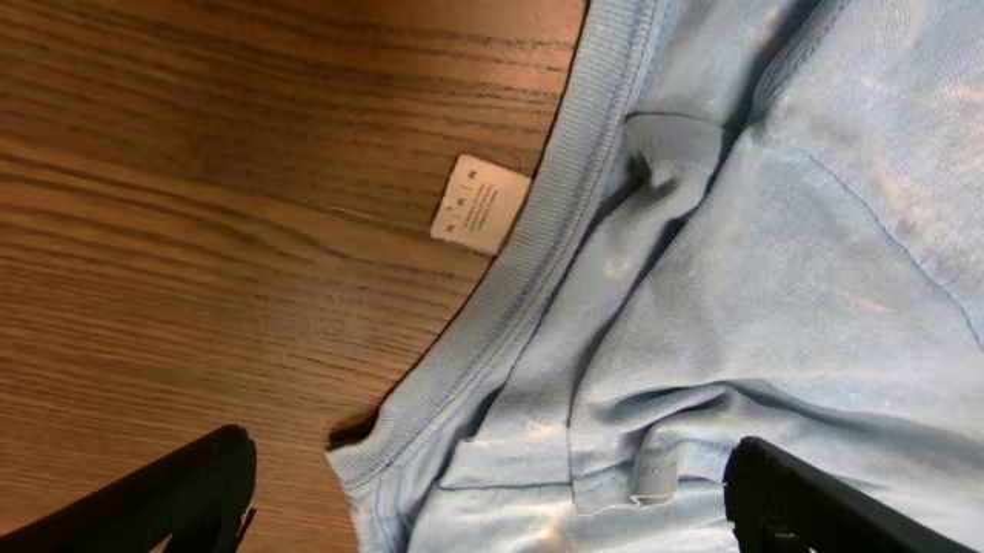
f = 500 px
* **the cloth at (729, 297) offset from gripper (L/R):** right by 7.9 cm
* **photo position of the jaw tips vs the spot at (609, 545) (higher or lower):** higher
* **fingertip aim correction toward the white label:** left by 0.1 cm; up by 3.1 cm
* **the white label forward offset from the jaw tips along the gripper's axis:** 7.3 cm
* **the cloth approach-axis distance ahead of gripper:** 7.5 cm
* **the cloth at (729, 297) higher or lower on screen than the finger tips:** higher
